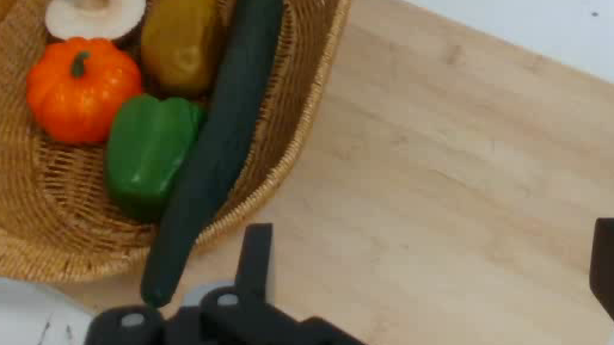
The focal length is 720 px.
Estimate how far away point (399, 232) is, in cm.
52.3
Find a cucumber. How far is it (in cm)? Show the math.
Pixel: (208, 174)
Opposite edges: (202, 131), (249, 148)
Span in the image = sqrt((249 - 202)^2 + (148 - 131)^2) = 50 px
Physical span ≈ 3.3 cm
Depth = focal length * physical span / span in the image = 720 * 3.3 / 50 = 47.5 cm
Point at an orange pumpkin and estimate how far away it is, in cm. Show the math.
Pixel: (83, 79)
Opposite edges: (47, 132), (113, 44)
Span in the image = sqrt((113 - 47)^2 + (132 - 44)^2) = 110 px
Physical span ≈ 8.2 cm
Depth = focal length * physical span / span in the image = 720 * 8.2 / 110 = 53.7 cm
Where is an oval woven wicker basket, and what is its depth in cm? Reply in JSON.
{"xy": [45, 225], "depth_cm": 52.1}
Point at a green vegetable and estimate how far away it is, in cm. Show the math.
Pixel: (154, 133)
Opposite edges: (119, 206), (169, 99)
Span in the image = sqrt((169 - 119)^2 + (206 - 99)^2) = 118 px
Physical span ≈ 8.0 cm
Depth = focal length * physical span / span in the image = 720 * 8.0 / 118 = 48.8 cm
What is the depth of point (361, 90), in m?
0.587
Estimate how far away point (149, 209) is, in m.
0.487
